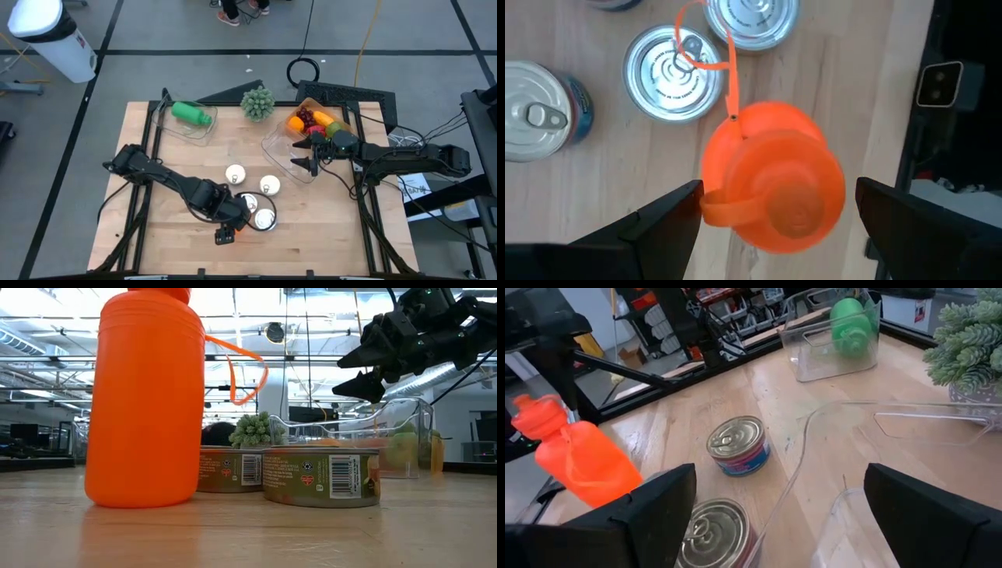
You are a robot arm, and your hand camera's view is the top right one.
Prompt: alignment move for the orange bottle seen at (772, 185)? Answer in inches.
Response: Left 0.2 inches / up 0.5 inches

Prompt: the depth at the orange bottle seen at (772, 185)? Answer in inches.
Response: Approximately 3.3 inches

